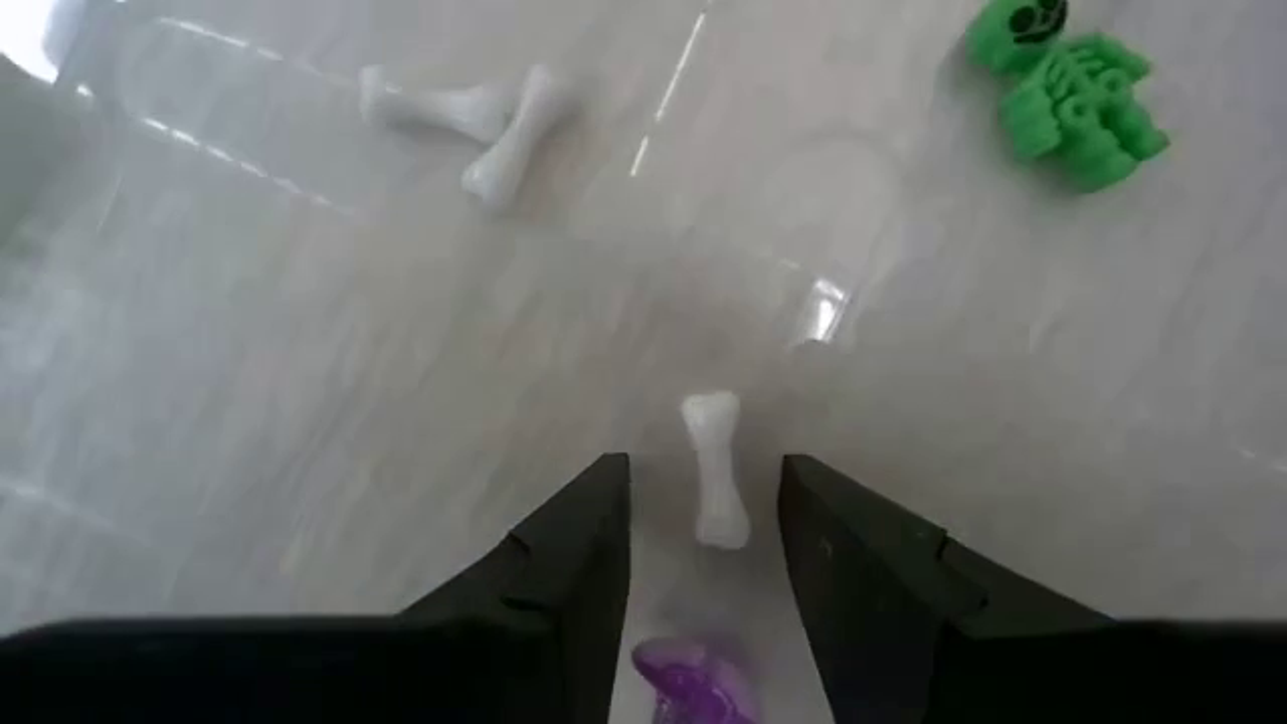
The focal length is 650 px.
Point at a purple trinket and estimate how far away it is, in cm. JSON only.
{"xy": [692, 682], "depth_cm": 10.2}
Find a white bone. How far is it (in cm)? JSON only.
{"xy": [708, 473], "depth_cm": 10.5}
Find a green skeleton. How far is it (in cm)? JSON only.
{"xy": [1064, 99], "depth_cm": 9.7}
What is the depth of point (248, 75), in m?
0.109
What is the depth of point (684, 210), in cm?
10.6
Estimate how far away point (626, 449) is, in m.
0.106
